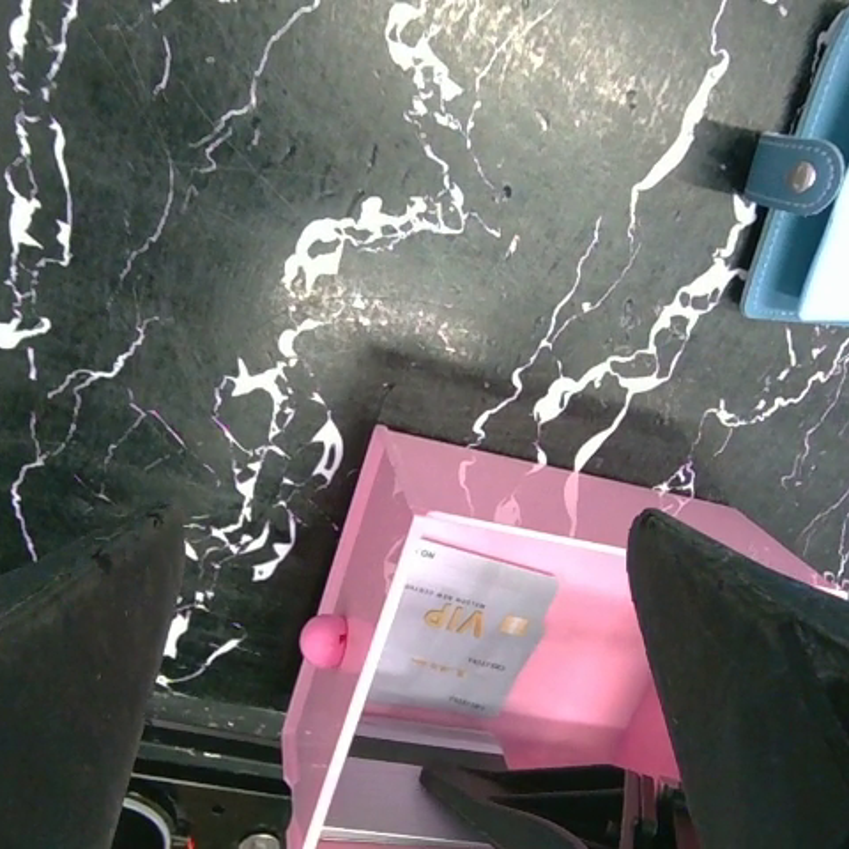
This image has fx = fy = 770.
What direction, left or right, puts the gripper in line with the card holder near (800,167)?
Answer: right
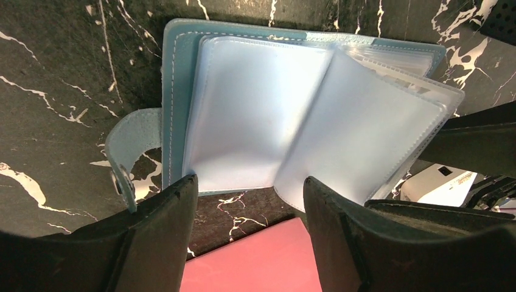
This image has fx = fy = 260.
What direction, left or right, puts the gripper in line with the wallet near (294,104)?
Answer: right
